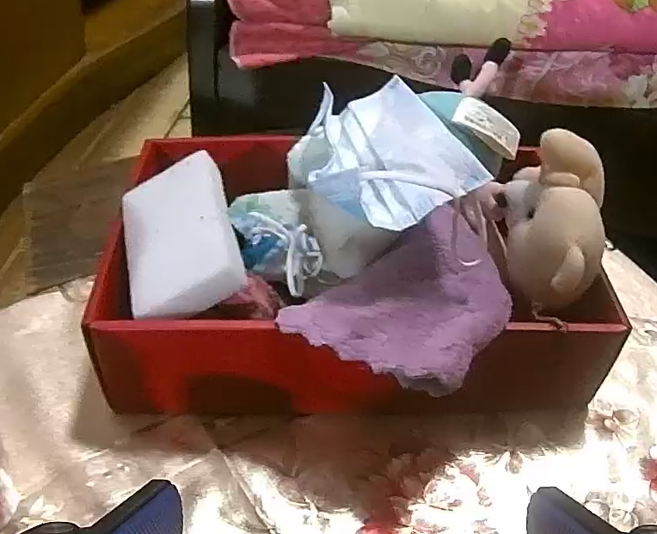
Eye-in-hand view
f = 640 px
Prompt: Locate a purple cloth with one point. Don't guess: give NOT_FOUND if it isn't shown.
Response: <410, 308>

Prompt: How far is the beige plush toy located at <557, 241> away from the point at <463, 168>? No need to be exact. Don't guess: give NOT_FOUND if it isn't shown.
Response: ~65 mm.

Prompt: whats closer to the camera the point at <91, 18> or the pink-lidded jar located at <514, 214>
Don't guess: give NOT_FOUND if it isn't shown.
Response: NOT_FOUND

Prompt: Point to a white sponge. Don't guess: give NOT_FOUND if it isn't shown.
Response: <182, 236>

